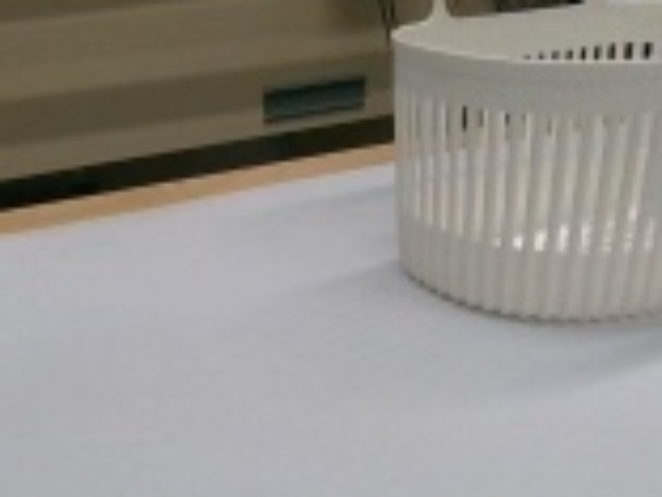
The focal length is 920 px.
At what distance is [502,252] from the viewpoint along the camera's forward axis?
0.355 m

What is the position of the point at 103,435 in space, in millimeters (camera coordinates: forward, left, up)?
(289, 73, -60)

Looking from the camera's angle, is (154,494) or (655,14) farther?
(655,14)

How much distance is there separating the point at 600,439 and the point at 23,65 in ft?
4.319

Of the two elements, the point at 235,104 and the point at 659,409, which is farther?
the point at 235,104

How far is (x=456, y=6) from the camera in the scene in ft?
5.850

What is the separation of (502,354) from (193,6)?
4.236 ft

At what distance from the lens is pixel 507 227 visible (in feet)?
1.147

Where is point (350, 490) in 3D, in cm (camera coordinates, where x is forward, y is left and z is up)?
(26.7, -0.5, -6.9)

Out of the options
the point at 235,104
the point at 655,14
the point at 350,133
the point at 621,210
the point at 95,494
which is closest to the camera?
the point at 95,494

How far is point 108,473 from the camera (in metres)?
0.270

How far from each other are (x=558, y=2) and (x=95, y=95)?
36.94 inches

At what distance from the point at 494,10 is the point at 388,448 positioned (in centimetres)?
165.0

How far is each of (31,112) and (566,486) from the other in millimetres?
1344

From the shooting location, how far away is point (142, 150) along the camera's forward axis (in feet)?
5.208

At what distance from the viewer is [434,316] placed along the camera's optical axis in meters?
0.371

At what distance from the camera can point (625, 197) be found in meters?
0.343

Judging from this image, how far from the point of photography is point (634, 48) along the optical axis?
44.7cm

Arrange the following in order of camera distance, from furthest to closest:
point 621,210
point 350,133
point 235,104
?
point 350,133, point 235,104, point 621,210

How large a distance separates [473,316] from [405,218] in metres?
0.049

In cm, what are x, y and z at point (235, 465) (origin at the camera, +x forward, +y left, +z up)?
(27.6, 2.9, -6.5)

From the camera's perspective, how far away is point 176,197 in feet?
1.816

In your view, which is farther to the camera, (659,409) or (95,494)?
(659,409)
